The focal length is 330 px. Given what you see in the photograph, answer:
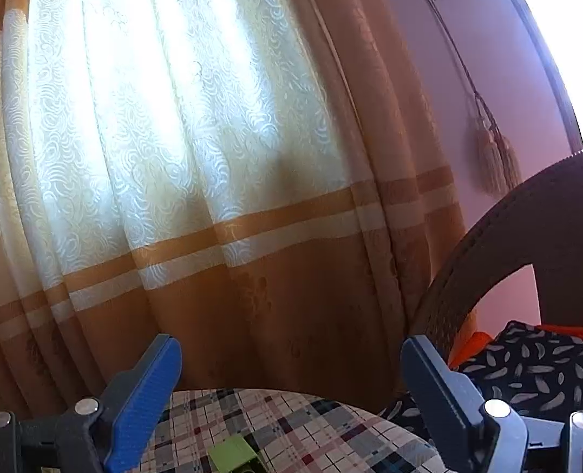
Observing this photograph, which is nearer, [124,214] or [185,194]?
[124,214]

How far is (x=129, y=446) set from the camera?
0.211 ft

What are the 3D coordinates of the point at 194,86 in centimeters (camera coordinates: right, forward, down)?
(-14.7, 45.7, -23.1)

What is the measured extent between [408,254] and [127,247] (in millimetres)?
469

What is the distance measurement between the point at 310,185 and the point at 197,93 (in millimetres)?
226

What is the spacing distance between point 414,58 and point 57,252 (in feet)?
2.499

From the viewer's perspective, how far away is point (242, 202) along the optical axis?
0.478 metres

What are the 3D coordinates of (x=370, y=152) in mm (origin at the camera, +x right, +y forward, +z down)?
(108, 438, -116)

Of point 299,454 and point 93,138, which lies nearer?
point 299,454

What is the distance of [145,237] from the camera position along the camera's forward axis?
46.8 cm

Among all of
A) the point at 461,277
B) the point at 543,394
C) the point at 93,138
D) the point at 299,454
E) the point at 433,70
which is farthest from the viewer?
the point at 433,70

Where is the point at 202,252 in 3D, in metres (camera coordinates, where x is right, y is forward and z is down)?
(-0.151, 0.548, 0.026)

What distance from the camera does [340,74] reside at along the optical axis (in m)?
0.431

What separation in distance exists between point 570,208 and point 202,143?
0.565 m

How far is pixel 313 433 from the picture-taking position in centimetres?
24.1

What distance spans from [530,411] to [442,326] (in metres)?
0.201

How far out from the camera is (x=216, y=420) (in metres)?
0.296

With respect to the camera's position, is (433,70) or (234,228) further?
(433,70)

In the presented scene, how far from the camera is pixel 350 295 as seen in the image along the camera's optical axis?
0.494 metres

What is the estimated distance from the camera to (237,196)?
0.472 m

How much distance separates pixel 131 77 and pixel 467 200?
0.663 m

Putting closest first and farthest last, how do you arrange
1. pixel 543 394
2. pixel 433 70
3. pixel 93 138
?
pixel 543 394
pixel 93 138
pixel 433 70

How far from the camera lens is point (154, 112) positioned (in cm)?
49.9
